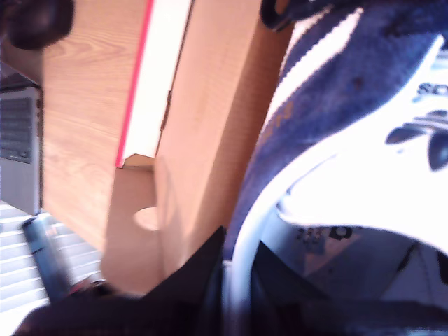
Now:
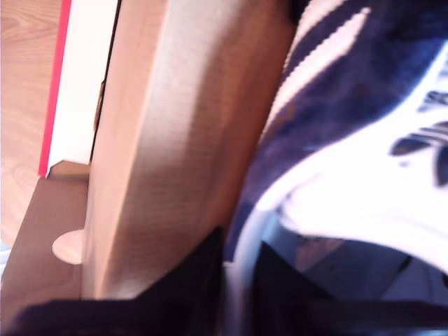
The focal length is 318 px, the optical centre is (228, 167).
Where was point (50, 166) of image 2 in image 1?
[124, 158]
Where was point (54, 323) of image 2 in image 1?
on the gripper
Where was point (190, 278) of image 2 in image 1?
on the gripper
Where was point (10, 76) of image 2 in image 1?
[82, 91]
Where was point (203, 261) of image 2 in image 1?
on the gripper
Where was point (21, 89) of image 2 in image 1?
[92, 101]
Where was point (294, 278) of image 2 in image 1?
on the gripper
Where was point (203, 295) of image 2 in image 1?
on the gripper
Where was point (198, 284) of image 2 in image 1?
on the gripper
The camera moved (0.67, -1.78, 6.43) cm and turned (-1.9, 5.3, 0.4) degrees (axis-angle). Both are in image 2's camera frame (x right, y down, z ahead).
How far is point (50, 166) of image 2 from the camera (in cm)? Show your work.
In image 1: (124, 158)
Lens distortion: small
With the camera's turn undone = (124, 158) rotated by (1.9, -5.3, -0.4) degrees = (90, 148)
Shift in x = 90 − 50 = 40 px
Pixels from centre = 90 − 228 = -138 px
Depth = (focal length × move right − pixels from centre × move ahead) / shift = (318 × 0.67 − (-138) × 6.43) / 40 = (213.06 − (-887.34)) / 40 = 1100.4 / 40 = 27.5 cm
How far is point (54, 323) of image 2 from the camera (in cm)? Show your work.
In image 1: it moves with the camera, so can't triangulate
Depth ≈ 5.3 cm
